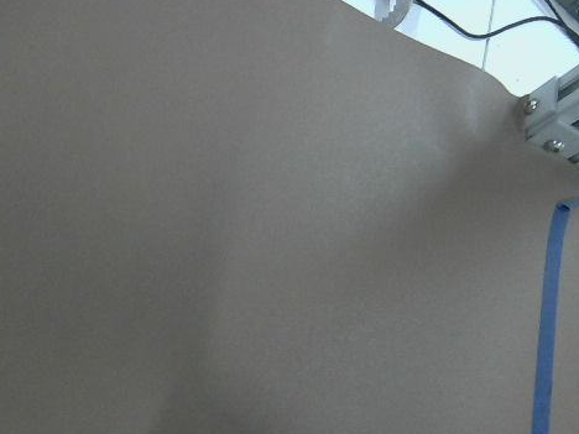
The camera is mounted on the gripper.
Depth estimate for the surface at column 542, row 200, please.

326mm

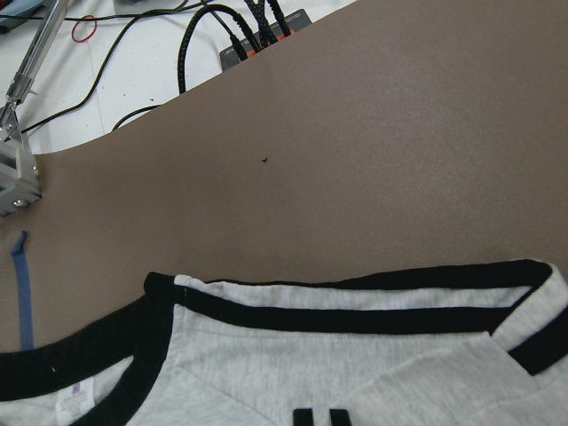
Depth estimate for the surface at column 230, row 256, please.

238mm

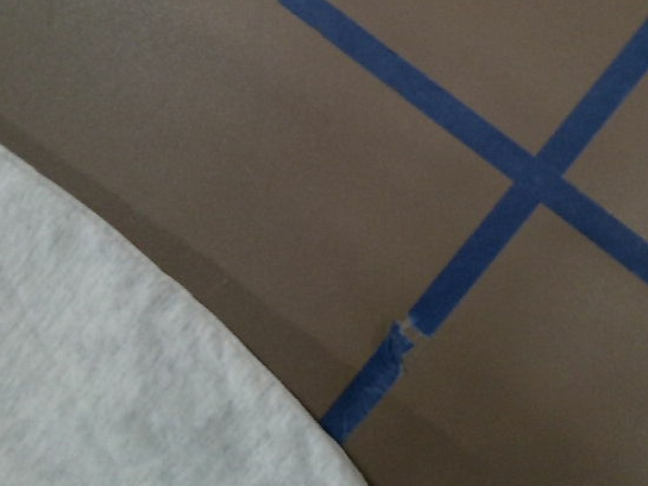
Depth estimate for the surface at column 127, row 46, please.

188mm

